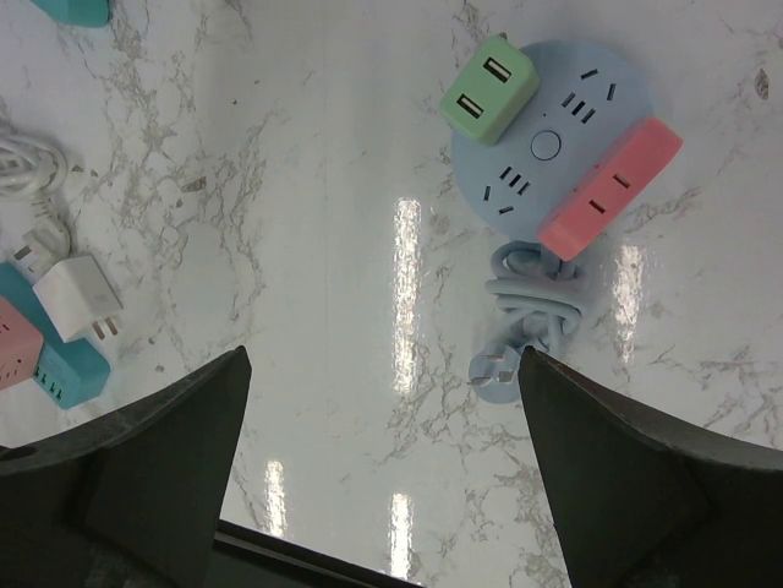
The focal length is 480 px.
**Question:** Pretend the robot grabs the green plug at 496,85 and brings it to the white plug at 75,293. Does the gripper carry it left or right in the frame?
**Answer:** left

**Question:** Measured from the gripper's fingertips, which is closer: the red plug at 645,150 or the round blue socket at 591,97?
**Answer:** red plug

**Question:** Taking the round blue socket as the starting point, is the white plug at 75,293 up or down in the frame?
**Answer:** down

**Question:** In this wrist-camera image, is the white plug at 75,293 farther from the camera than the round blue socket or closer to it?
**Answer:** farther

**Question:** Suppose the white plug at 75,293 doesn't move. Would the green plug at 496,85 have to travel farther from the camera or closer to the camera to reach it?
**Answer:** farther

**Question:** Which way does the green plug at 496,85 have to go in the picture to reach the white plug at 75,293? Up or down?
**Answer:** down

